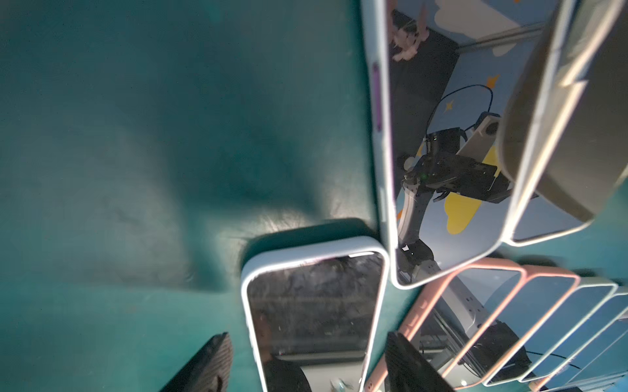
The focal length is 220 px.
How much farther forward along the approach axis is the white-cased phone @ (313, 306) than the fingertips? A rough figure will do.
0.02 m
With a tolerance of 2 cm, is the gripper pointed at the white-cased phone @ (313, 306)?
Yes
